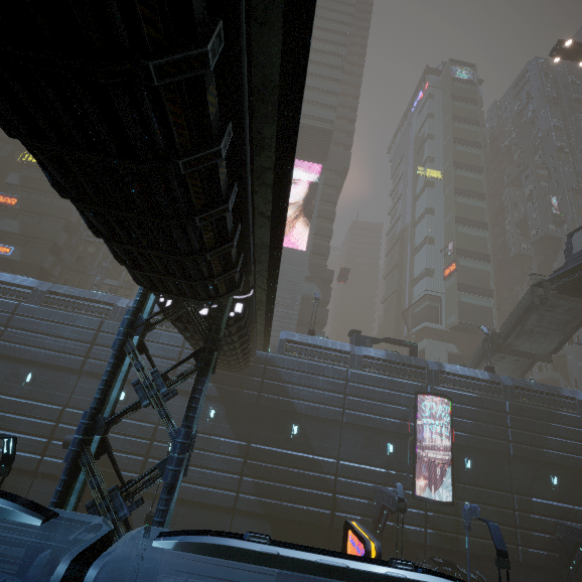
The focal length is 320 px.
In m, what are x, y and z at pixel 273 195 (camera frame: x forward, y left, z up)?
(7.59, 0.41, 2.25)

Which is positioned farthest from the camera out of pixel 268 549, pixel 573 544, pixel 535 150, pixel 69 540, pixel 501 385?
pixel 535 150

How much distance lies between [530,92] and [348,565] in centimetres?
8985

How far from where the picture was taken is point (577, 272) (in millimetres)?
22467

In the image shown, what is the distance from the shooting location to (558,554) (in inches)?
805

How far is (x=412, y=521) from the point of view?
20.4m

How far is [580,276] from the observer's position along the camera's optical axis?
880 inches

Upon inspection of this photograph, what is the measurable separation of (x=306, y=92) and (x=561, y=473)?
50888 mm

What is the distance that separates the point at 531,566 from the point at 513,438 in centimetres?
727

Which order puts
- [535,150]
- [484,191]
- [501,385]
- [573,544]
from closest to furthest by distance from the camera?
[573,544], [501,385], [484,191], [535,150]

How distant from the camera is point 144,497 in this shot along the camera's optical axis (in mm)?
19811

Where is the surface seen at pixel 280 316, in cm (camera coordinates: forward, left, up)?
(3628, 114, -287)

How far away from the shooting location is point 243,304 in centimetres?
1208

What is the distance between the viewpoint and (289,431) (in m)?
21.9

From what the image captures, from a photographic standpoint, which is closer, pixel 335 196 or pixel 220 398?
pixel 220 398

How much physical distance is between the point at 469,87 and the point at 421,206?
30368mm

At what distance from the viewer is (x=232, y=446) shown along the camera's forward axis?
829 inches

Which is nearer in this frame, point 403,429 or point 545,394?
point 403,429

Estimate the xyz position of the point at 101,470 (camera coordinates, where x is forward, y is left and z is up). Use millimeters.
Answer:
(19944, 11459, -10866)

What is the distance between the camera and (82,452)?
8.66 metres

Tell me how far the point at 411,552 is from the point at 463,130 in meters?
65.8

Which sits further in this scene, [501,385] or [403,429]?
[501,385]

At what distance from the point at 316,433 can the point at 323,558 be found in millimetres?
16820
